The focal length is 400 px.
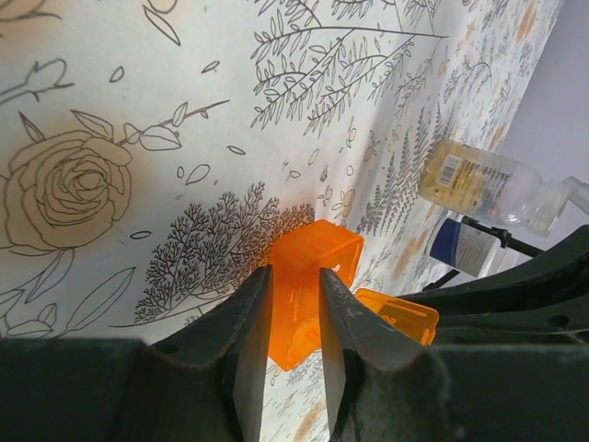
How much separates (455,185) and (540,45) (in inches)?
15.93

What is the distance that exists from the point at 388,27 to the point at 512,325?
145mm

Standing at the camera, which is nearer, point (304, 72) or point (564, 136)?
point (304, 72)

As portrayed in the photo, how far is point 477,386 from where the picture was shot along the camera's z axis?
0.032 m

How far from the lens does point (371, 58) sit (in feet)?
0.533

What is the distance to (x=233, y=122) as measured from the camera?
11.2 cm

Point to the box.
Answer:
(313, 267)

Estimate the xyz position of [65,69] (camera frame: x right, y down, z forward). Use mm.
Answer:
(-41, -27, 71)

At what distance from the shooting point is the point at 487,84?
1.202 feet

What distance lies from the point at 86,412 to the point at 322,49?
12.7 centimetres

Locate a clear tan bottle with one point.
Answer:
[478,184]

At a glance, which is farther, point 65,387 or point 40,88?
point 40,88

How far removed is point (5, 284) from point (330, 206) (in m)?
0.135

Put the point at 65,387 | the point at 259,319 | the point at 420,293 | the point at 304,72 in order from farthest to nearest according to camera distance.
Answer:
the point at 420,293
the point at 304,72
the point at 259,319
the point at 65,387

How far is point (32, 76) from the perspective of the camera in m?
0.067

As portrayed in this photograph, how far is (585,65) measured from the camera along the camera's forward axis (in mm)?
585

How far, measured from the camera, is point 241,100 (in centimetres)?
11.1

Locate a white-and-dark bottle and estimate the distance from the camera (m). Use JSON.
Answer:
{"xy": [469, 247], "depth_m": 0.420}

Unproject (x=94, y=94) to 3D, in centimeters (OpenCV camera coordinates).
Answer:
(-3.9, -2.5, 7.7)

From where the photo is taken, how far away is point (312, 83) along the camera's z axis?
136 millimetres
